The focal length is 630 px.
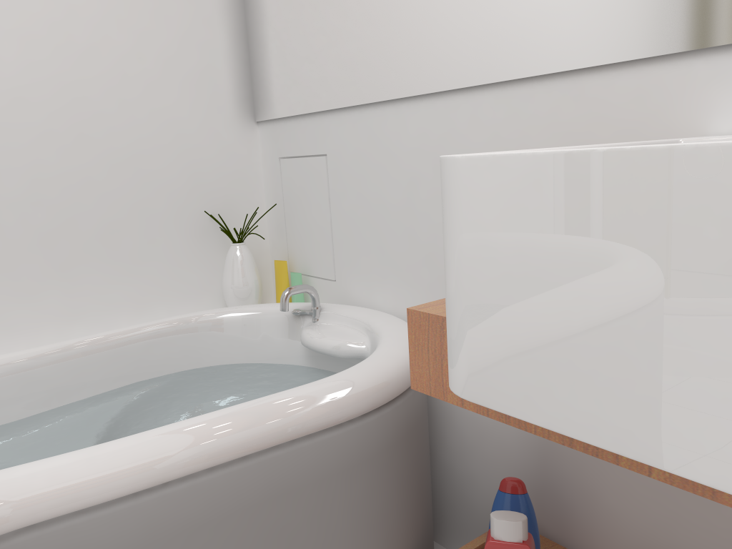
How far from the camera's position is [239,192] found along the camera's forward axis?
186 centimetres

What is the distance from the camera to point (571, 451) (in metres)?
1.17

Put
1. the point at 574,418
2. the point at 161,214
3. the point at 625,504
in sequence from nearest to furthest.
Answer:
the point at 574,418 → the point at 625,504 → the point at 161,214

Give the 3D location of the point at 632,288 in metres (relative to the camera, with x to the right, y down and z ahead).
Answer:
(0.18, 0.01, 0.43)

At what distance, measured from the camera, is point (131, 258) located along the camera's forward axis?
169 centimetres

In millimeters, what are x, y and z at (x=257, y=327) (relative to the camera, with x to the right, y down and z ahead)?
(-272, 134, 1593)

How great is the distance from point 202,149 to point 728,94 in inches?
52.0

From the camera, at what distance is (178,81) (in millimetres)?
1711

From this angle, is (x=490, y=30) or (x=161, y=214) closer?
(x=490, y=30)

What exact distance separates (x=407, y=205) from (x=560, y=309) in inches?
37.7

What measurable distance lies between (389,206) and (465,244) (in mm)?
929

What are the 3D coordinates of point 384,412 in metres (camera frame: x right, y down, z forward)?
(0.03, 0.24, 1.08)

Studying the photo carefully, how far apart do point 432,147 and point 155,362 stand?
81 cm

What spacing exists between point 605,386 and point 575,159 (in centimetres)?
16

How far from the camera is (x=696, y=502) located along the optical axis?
3.26 feet

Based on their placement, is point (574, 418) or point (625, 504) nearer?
point (574, 418)

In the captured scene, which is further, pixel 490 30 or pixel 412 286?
pixel 412 286

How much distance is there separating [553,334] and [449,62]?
0.88 meters

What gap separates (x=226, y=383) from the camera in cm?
146

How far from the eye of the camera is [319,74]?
1.57m

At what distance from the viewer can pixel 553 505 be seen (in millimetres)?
1222

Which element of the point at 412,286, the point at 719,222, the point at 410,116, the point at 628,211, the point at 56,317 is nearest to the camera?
the point at 719,222

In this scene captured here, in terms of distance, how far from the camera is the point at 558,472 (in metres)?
1.20
